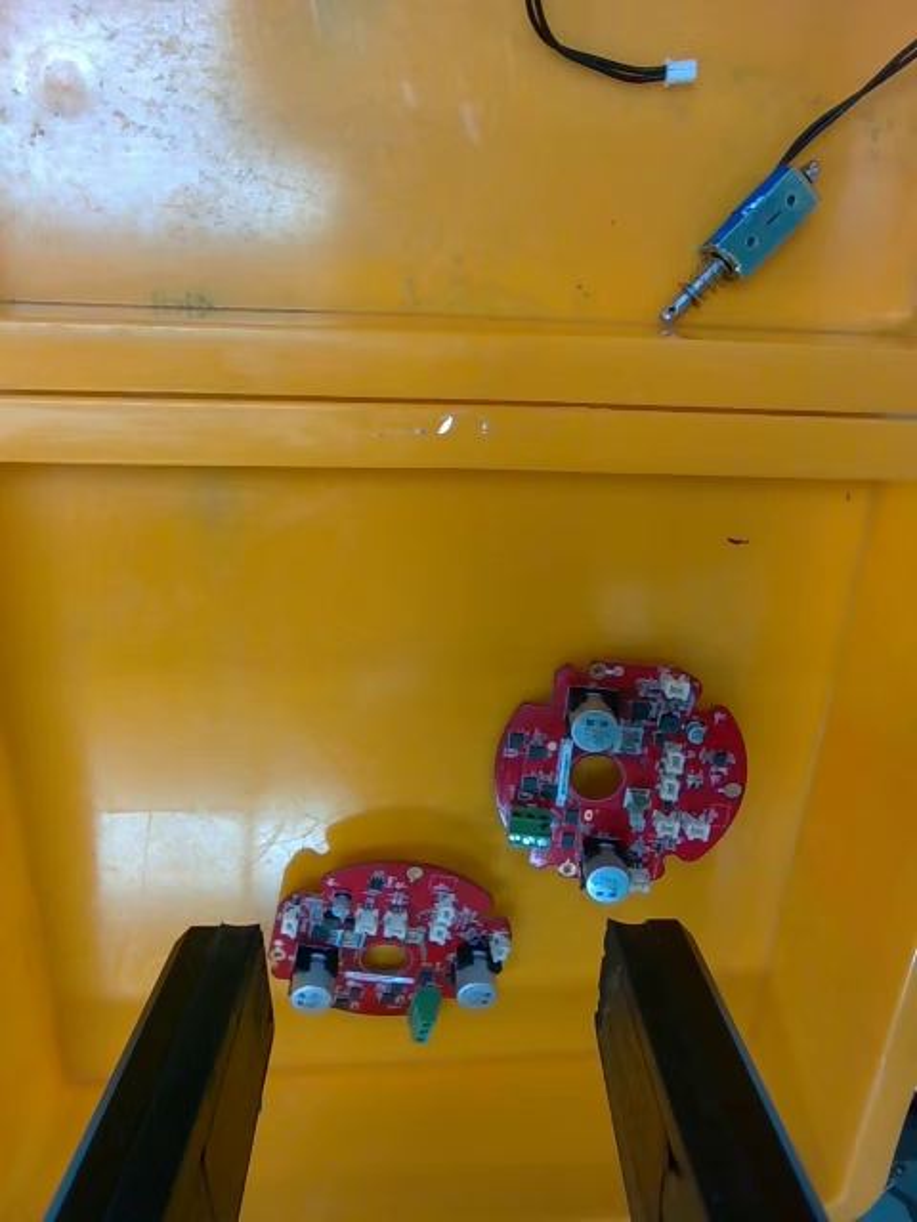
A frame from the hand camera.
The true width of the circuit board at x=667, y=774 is 9.0 cm.
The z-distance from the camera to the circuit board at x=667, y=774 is 27.2 cm.
